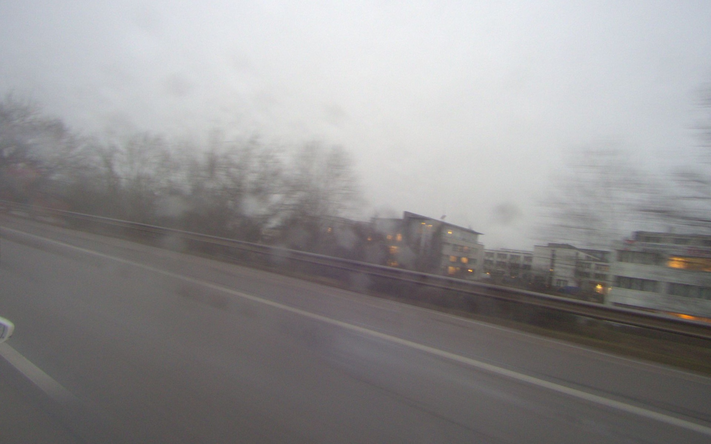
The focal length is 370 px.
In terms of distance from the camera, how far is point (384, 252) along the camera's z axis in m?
36.2

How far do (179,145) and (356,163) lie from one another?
32.4 feet

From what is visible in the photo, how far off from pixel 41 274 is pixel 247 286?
3.75 meters

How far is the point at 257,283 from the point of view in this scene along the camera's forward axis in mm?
9010

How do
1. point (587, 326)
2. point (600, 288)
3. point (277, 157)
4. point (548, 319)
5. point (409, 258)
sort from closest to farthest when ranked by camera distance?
point (587, 326) < point (548, 319) < point (600, 288) < point (277, 157) < point (409, 258)

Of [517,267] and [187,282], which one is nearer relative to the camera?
[187,282]

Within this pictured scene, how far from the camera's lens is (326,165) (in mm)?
21548

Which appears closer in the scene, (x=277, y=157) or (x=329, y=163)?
(x=329, y=163)

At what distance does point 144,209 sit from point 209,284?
2563cm

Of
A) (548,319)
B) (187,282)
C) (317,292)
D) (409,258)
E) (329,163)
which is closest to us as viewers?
(187,282)

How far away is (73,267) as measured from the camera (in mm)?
7865

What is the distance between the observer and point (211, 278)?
347 inches

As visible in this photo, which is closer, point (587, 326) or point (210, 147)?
point (587, 326)

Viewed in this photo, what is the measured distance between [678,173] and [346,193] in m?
13.7

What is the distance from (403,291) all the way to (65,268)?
11516 mm

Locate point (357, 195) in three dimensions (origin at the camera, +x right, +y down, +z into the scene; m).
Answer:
(0.01, -1.91, 20.18)

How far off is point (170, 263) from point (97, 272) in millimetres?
2453

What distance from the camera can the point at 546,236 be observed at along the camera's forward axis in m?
12.6

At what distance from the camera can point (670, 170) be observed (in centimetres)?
1306

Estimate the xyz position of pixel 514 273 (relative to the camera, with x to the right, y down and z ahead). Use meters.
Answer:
(5.23, 1.34, 12.14)

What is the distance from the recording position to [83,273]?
759cm

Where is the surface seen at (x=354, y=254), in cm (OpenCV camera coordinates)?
(-19, 139, 2349)

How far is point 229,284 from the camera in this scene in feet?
27.4
